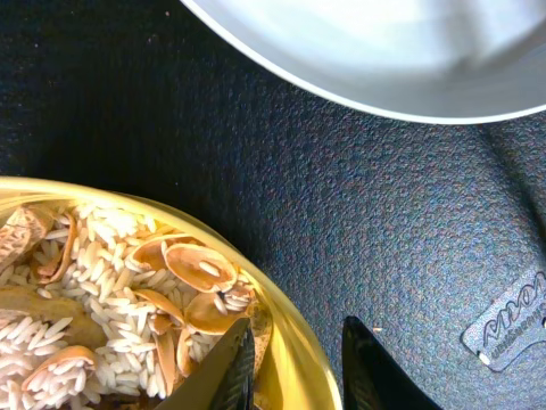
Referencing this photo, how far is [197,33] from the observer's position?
0.338 ft

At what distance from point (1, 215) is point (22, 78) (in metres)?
0.037

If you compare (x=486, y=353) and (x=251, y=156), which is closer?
(x=251, y=156)

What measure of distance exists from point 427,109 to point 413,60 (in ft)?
0.072

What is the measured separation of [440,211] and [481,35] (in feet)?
0.181

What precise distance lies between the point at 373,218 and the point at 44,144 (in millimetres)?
98

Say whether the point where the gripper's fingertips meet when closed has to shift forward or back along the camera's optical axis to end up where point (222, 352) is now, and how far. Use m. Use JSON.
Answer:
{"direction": "back", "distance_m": 0.021}

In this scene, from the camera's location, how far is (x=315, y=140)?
112mm

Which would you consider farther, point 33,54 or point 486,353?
point 486,353

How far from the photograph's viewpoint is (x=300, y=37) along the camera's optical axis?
0.324 feet

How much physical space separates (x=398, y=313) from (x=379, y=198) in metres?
0.043

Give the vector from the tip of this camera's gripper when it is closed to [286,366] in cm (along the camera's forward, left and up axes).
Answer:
(0.8, 0.3, -1.1)

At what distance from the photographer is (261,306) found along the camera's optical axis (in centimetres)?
10.5

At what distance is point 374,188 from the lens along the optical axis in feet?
0.381

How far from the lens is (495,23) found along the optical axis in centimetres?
10.6

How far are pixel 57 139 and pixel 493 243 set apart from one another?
141mm

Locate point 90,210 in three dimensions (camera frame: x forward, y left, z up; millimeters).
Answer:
(99, 47, -1)

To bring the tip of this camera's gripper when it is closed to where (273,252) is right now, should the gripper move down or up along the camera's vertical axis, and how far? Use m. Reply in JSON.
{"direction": "up", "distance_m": 0.019}

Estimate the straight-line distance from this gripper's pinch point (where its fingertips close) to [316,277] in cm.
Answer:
2.9

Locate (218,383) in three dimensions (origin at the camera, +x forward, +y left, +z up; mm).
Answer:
(63, 9, -30)

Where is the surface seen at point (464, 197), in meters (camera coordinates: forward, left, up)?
(0.119, -0.064, 0.002)

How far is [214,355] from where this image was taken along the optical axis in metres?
0.073

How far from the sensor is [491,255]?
0.409 ft

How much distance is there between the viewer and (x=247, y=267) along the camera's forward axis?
9.5 centimetres
